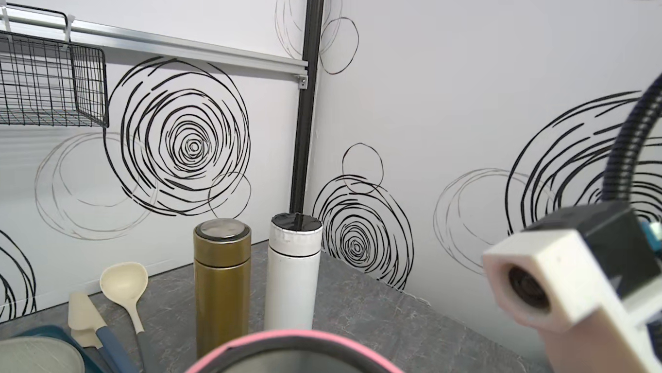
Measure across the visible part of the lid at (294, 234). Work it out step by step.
True span ≈ 5.9 cm
Edge pixels: (270, 232), (321, 237)
Span in pixels = √((321 - 270)² + (237 - 232)²) = 51 px
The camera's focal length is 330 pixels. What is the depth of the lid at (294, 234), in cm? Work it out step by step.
Depth = focal length · true span / span in pixels = 330 · 5.9 / 51 = 38.2 cm
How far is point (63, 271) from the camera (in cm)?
59.9
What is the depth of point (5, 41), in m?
0.446
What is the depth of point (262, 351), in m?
0.079
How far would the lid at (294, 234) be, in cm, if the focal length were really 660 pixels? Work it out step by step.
Depth = focal length · true span / span in pixels = 660 · 5.9 / 51 = 76.4 cm
